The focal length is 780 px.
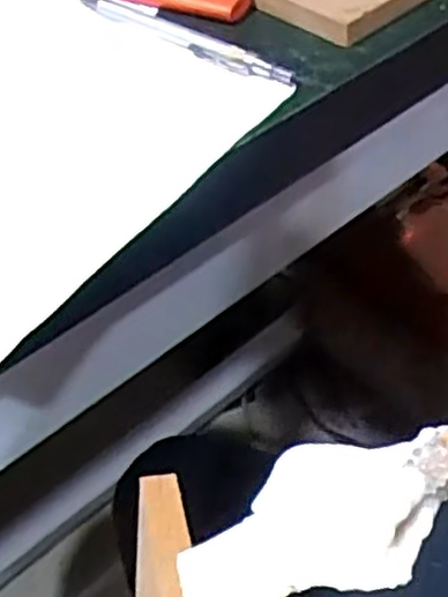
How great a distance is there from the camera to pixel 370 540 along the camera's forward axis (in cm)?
17.3

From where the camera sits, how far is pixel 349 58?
368mm

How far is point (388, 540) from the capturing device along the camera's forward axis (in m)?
0.172

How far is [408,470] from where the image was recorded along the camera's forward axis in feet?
0.595

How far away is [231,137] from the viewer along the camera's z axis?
38.9cm

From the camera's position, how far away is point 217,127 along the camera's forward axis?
39.2cm

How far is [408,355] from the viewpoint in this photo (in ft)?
3.196

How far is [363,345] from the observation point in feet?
3.201

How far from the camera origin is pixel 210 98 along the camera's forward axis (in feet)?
1.272
